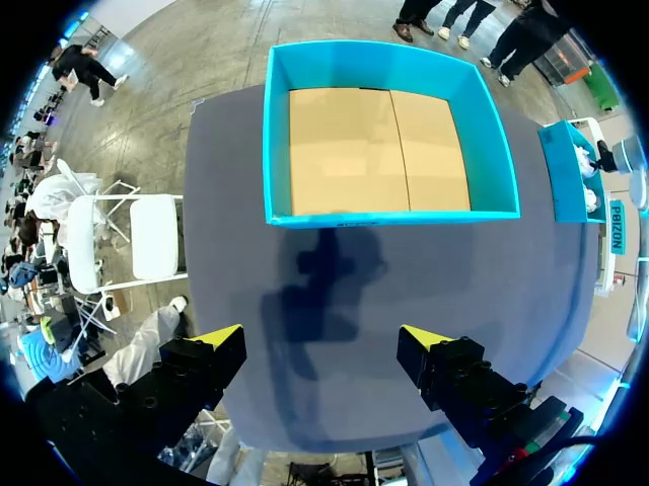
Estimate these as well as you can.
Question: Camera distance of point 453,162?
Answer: 35.3 centimeters

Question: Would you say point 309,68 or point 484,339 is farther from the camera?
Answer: point 484,339

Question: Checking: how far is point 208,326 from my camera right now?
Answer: 39.1 centimeters

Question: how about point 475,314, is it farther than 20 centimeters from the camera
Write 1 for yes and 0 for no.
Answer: 1

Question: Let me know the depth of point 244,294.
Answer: 38.4 centimeters

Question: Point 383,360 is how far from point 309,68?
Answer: 58.0 centimeters

